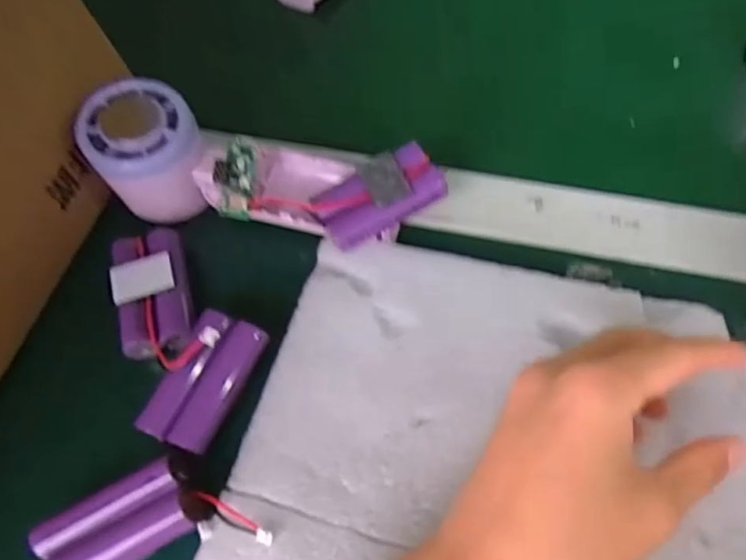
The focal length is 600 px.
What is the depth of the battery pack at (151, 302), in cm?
31.8
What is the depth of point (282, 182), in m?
0.297
